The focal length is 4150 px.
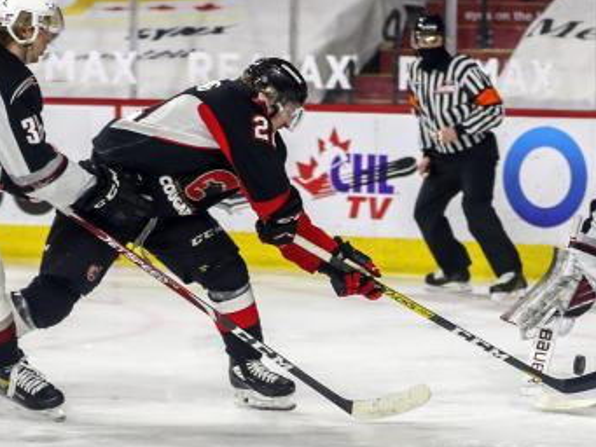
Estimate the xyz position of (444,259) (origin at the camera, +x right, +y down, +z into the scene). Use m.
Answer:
(0.55, 0.14, 15.62)

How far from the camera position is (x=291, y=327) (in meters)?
13.4

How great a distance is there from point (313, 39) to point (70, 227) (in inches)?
342

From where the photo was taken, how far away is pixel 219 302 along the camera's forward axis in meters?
10.2

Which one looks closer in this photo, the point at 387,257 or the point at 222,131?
the point at 222,131

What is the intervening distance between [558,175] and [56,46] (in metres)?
3.05

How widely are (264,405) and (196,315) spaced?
347cm

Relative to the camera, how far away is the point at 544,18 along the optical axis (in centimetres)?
1813

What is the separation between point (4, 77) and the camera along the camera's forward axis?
933 centimetres

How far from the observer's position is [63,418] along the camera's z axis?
990 cm

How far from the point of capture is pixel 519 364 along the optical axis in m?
10.2

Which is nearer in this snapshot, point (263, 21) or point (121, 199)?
point (121, 199)

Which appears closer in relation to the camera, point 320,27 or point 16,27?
point 16,27

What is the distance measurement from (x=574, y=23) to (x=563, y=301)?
7.48 meters

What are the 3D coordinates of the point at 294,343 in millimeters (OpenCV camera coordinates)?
(-11, 367, 12732)

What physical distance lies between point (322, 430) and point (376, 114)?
712 centimetres

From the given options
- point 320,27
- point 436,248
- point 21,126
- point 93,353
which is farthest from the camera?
point 320,27

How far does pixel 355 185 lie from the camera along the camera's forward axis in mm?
16764

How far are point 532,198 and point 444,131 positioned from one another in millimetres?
1125

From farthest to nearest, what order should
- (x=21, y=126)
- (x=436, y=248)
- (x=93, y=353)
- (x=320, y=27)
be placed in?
(x=320, y=27) → (x=436, y=248) → (x=93, y=353) → (x=21, y=126)

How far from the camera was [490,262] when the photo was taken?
1550 centimetres

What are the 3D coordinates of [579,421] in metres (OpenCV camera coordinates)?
(0.69, 0.48, 10.12)

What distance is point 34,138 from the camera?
934 cm
